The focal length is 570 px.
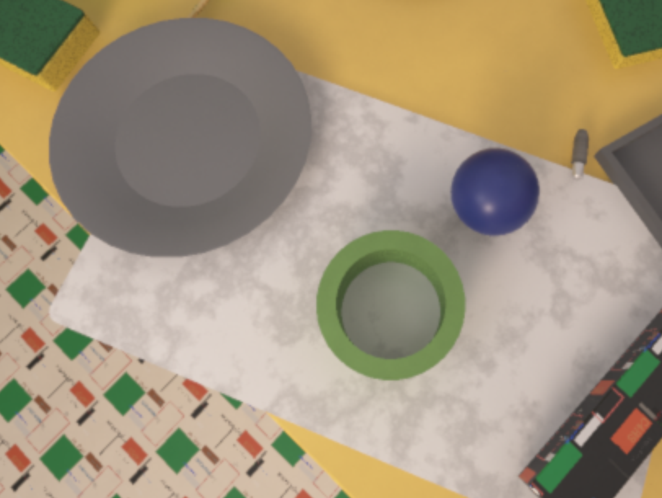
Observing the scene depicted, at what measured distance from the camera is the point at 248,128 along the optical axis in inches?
19.07

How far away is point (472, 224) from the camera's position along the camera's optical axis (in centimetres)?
41.2

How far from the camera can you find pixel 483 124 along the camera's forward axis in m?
0.47

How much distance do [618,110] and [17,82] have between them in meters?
0.52

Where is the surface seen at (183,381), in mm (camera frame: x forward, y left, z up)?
(1319, 318, -286)

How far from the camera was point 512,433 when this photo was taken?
0.41 metres

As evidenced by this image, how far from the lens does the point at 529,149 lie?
1.516 ft

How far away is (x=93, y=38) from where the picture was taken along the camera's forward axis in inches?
20.50

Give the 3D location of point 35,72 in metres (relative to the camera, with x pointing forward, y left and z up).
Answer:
(0.486, 0.238, 0.144)

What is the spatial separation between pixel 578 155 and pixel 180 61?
1.135 ft

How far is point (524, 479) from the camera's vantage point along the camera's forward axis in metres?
0.39

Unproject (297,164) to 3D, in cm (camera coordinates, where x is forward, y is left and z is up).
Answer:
(45.7, 2.6, 6.8)

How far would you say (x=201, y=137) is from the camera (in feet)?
1.60

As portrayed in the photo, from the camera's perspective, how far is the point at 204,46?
49.7cm
